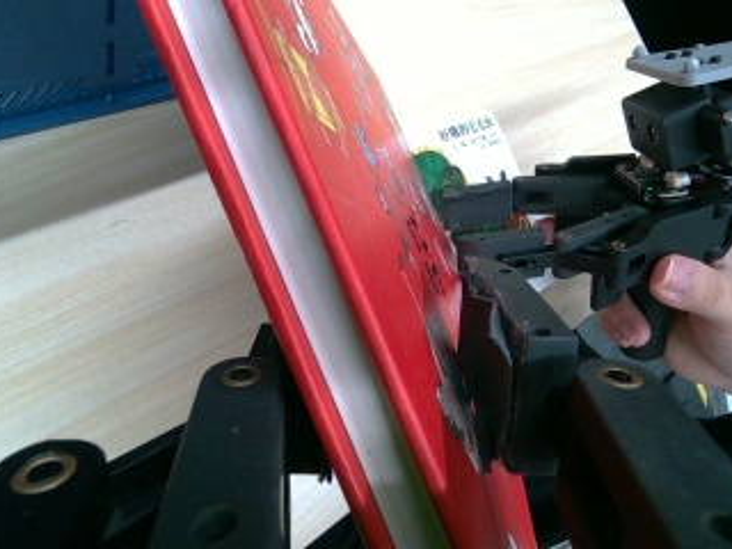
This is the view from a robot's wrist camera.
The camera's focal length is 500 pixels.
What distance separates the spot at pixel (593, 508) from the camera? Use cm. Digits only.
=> 6.9
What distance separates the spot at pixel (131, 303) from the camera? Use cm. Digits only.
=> 22.6
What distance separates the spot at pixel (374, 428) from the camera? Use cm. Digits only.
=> 7.2
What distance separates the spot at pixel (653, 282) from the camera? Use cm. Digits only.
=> 21.5
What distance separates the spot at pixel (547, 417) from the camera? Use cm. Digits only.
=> 7.9
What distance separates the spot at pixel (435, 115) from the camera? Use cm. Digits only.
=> 33.3
